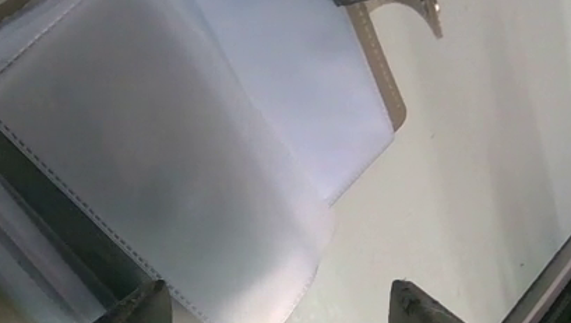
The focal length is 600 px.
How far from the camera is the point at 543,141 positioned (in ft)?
1.07

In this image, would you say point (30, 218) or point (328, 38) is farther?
point (328, 38)

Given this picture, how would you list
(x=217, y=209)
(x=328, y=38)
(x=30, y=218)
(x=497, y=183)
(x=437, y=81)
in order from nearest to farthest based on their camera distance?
(x=30, y=218) → (x=217, y=209) → (x=328, y=38) → (x=437, y=81) → (x=497, y=183)

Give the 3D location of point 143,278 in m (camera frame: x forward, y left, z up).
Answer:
(0.149, 0.036, -0.030)

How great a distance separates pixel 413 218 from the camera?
253 millimetres

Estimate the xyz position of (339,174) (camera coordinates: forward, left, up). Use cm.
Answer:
(20.6, -1.9, -0.5)

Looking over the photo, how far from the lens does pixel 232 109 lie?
0.557ft

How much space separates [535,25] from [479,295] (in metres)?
0.14

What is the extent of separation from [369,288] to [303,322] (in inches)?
1.43

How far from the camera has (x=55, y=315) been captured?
0.14 m

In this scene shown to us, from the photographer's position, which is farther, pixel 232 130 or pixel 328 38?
pixel 328 38

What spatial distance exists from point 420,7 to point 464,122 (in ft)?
0.25

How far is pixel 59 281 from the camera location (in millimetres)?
137

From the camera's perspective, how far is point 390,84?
9.07 inches

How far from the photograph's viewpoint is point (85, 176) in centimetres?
14.0

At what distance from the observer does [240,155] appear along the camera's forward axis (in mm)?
170

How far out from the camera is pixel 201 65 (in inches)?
6.42

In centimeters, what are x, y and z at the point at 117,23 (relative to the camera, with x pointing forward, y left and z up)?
(14.8, 4.0, 3.3)

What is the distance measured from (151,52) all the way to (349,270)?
0.382ft

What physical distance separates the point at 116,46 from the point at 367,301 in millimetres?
141

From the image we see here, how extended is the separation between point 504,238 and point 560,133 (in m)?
0.08

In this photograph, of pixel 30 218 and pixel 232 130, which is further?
pixel 232 130

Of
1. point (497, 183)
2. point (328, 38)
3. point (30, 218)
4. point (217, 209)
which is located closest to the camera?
point (30, 218)
